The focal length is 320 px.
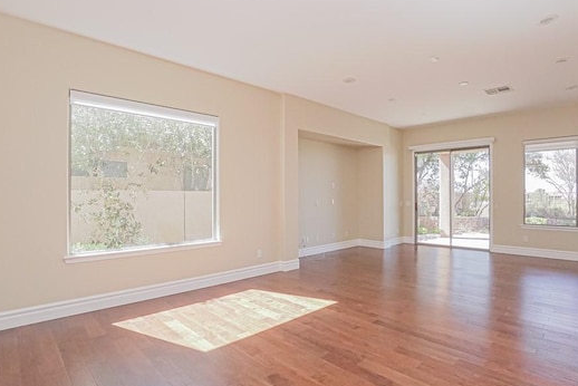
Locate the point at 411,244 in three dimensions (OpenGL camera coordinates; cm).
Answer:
(321, -136, -819)

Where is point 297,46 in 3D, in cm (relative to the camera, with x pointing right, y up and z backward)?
(11, 175, -382)

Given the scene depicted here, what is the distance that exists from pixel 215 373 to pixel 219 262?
8.26ft

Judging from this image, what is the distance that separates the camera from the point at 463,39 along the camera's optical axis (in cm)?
355

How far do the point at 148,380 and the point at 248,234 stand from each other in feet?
9.81

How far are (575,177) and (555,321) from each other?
4528 millimetres

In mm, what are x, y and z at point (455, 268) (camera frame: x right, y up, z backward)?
(2969, -1338, -5513)

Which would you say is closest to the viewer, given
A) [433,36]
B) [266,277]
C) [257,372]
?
[257,372]

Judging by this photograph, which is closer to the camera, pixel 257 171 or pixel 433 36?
pixel 433 36

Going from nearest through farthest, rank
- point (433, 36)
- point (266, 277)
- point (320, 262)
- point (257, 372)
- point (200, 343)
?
1. point (257, 372)
2. point (200, 343)
3. point (433, 36)
4. point (266, 277)
5. point (320, 262)

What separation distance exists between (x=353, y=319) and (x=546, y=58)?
13.5ft

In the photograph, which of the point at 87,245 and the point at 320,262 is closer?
the point at 87,245

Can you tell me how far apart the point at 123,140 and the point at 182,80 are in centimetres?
113

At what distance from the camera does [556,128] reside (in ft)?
20.4

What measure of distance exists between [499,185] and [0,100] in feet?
27.6

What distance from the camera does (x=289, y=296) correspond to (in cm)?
416

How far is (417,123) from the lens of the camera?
25.6 ft

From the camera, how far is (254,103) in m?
5.30

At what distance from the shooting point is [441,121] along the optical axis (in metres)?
7.49

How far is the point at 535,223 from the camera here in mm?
6516

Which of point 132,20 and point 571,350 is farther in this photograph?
point 132,20

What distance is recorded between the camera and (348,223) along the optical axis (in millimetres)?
8100

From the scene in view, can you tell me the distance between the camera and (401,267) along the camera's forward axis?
224 inches
